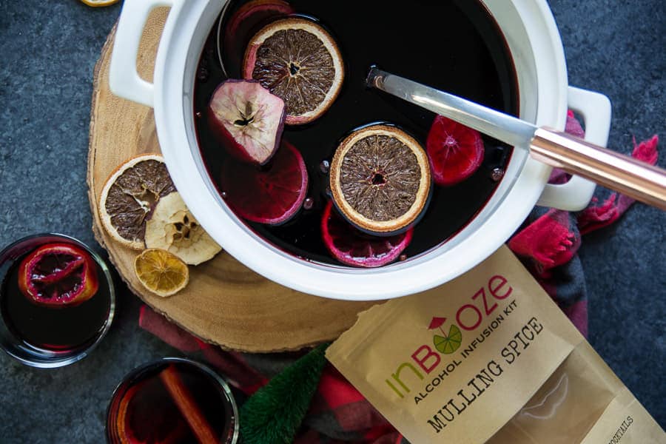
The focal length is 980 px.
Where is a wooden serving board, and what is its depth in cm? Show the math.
Pixel: (214, 280)
Edge pixels: (93, 79), (280, 348)
Span in pixels = sqrt((280 - 93)^2 + (348 - 79)^2) = 328 px
Physical span: about 23.7 cm
Distance from the camera = focal length * physical span / span in pixels = 980 * 23.7 / 328 = 70.8 cm
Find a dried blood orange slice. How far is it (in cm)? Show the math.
Pixel: (380, 179)
Edge pixels: (370, 126), (391, 232)
Span in pixels = sqrt((391 - 370)^2 + (232 - 126)^2) = 108 px
Physical span: about 7.4 cm
Distance from the camera = focal length * physical span / span in pixels = 980 * 7.4 / 108 = 67.1 cm
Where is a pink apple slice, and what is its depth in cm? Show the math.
Pixel: (246, 120)
Edge pixels: (224, 81), (269, 159)
Span in pixels = sqrt((269 - 224)^2 + (159 - 81)^2) = 90 px
Physical span: about 6.0 cm
Distance from the camera = focal length * physical span / span in pixels = 980 * 6.0 / 90 = 65.3 cm
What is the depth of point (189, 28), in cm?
59.8
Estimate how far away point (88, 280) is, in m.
0.77
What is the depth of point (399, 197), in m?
0.67
